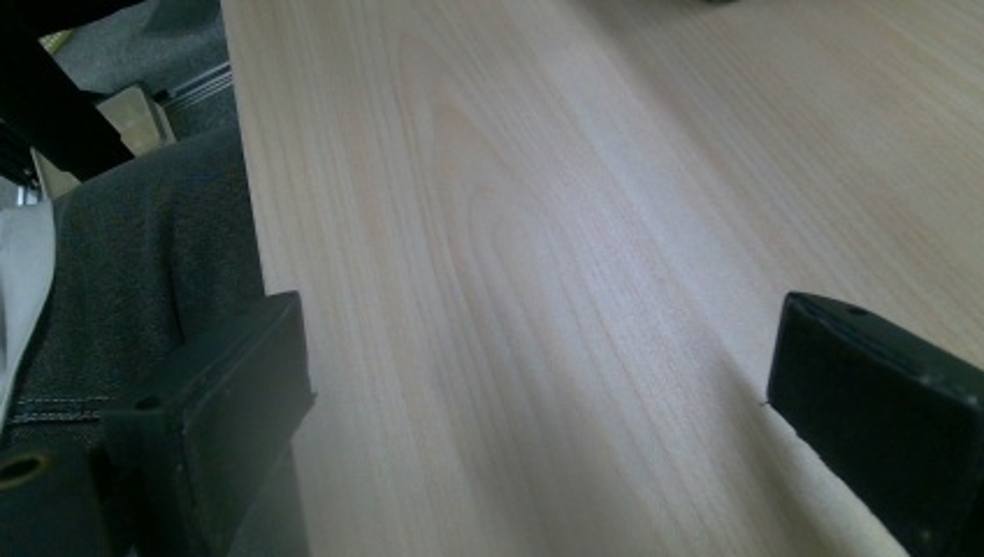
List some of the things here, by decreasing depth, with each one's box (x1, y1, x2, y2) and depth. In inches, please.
1. black object: [768, 292, 984, 557], 2.9 in
2. black object: [0, 295, 313, 557], 2.3 in

